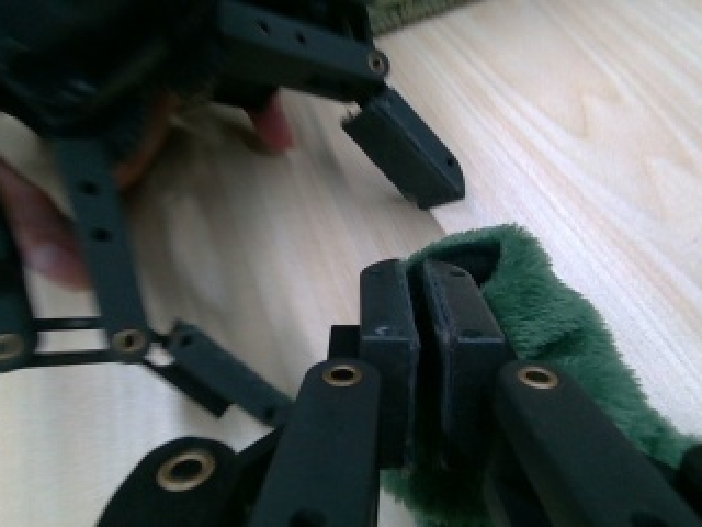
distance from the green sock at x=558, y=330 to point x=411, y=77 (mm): 150
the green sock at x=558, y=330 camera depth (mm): 84
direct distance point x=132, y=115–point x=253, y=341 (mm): 75
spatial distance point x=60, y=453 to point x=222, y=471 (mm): 121
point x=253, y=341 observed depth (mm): 154
